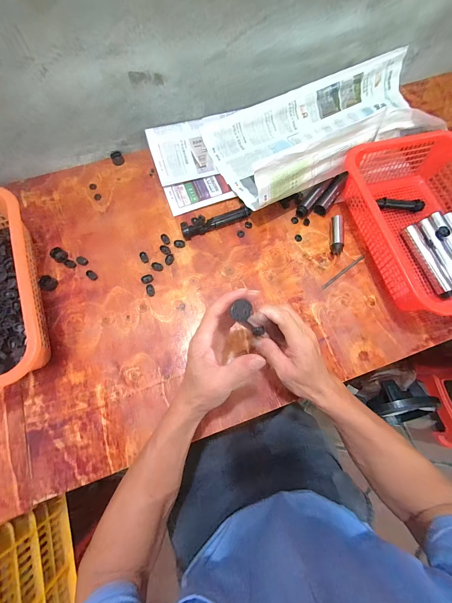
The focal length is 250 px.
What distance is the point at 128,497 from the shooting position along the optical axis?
0.297 metres

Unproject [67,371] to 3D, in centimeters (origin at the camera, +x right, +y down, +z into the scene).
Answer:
(-26.6, 11.8, 42.1)

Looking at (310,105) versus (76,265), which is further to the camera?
(310,105)

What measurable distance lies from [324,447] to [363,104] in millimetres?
794

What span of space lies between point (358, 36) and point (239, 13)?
0.888ft

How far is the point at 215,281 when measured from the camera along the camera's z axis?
18.56 inches

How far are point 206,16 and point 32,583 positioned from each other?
0.981 metres

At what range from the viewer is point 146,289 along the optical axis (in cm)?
46.3

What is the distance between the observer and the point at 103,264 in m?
0.479

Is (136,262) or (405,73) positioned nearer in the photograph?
(136,262)

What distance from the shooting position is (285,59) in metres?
0.498

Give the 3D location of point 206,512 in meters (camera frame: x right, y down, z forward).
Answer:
(-0.033, 0.352, 0.417)

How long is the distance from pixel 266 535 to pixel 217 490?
0.144 metres

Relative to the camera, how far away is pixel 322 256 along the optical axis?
0.493m

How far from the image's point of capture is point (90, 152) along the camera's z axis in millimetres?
531

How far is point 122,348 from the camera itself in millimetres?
430

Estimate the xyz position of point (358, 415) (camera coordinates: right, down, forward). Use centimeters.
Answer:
(17.5, 15.0, 32.9)

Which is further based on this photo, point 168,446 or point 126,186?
point 126,186

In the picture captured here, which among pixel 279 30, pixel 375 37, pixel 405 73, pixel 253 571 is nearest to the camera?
pixel 253 571

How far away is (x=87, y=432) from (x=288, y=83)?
0.780 m

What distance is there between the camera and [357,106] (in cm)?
60.6

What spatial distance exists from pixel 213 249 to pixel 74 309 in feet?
0.916

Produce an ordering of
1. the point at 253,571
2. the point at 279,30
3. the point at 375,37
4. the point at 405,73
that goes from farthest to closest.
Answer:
the point at 405,73 > the point at 375,37 > the point at 279,30 > the point at 253,571
